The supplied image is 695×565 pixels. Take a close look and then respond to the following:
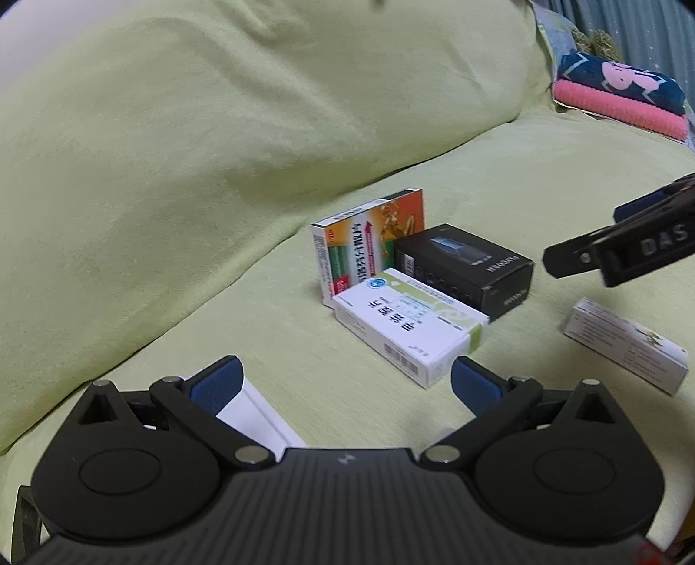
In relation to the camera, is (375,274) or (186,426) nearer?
(186,426)

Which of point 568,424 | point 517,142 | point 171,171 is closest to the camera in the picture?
point 568,424

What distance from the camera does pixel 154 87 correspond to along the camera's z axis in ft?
0.970

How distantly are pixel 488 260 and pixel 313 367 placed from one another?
0.587ft

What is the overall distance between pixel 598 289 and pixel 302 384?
29.3 cm

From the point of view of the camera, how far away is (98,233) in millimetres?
292

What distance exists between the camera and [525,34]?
0.652m

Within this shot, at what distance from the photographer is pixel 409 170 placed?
0.576 m

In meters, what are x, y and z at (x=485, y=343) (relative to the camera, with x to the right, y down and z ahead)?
(0.112, 0.049, 0.243)

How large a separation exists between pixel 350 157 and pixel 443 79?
0.274 m

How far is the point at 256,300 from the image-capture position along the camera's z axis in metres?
0.365

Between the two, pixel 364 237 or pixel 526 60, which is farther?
pixel 526 60

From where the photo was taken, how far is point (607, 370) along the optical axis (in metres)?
0.188

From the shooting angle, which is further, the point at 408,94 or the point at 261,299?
the point at 408,94

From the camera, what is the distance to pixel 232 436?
0.066 meters

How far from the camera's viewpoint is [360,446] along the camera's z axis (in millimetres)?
195

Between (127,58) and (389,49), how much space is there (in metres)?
0.416

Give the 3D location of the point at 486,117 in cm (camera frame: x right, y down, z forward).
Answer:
(32.2, -38.5, 63.5)

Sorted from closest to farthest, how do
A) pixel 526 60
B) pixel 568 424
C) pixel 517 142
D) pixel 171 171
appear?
pixel 568 424, pixel 171 171, pixel 517 142, pixel 526 60

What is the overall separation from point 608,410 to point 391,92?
56.0 cm

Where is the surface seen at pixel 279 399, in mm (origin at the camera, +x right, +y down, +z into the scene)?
(-54, 93, 244)

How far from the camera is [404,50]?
0.465 meters
